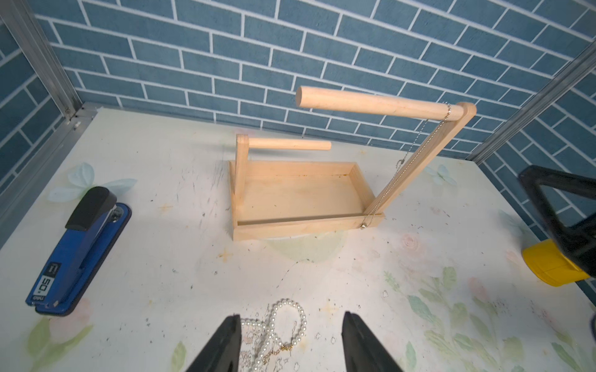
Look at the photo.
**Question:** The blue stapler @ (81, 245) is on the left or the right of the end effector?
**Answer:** left

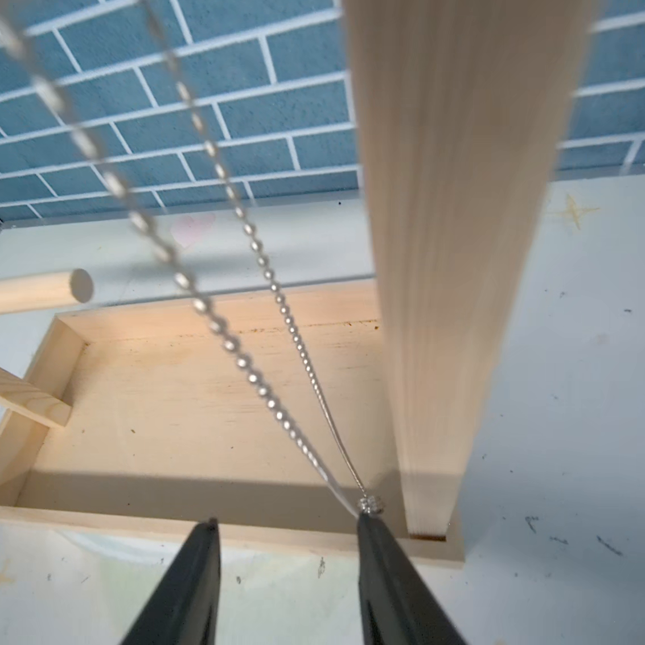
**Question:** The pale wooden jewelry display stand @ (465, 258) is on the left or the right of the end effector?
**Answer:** right

